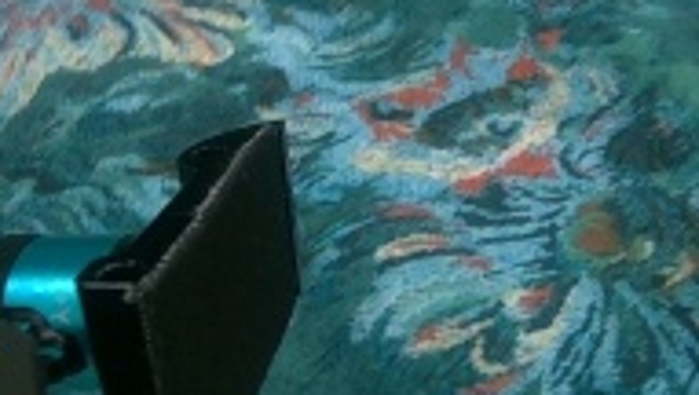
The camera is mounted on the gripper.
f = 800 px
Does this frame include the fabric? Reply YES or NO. YES
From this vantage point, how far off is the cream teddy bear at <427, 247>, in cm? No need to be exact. I can't see the cream teddy bear here.
